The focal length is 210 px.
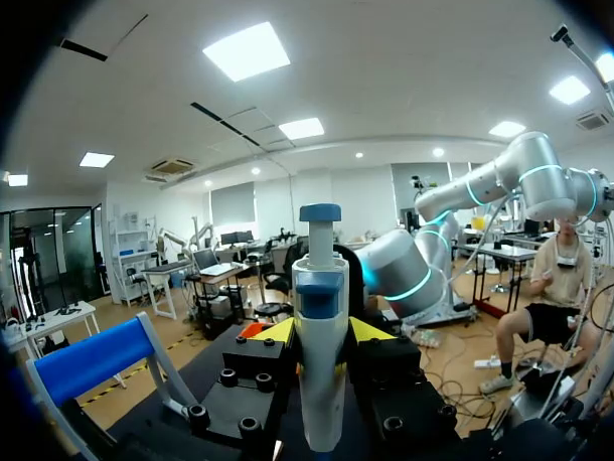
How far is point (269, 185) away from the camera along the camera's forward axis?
5.586m

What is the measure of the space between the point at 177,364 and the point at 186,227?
4.669m

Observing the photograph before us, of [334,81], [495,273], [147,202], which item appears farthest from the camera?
[147,202]

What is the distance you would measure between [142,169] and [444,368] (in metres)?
5.321

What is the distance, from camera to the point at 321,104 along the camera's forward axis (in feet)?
7.675

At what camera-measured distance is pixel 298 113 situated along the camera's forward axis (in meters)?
2.532

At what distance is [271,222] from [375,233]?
2708 millimetres

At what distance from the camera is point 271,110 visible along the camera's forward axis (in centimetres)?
237.2

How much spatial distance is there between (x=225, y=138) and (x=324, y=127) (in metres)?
1.552

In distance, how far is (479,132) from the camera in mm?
2571

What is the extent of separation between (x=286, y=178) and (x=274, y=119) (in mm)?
2844

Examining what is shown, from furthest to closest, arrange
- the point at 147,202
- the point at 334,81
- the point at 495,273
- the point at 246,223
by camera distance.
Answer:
the point at 246,223 > the point at 147,202 > the point at 495,273 > the point at 334,81

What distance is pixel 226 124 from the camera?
8.287 ft

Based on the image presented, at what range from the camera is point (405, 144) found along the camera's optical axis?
3.496 meters

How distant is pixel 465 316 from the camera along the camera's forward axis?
158.9 centimetres

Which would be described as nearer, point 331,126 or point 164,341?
point 164,341

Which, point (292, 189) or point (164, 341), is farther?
point (292, 189)

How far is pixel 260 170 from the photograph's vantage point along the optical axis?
4809mm

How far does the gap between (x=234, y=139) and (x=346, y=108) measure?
70.83 inches

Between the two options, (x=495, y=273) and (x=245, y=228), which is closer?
(x=495, y=273)

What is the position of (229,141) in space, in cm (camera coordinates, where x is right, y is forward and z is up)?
(-126.6, 311.5, 145.5)

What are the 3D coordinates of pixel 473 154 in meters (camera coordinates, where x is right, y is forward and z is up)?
(3.810, 3.607, 1.833)

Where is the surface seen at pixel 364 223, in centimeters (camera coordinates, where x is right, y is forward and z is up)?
(141.6, 511.2, 16.5)
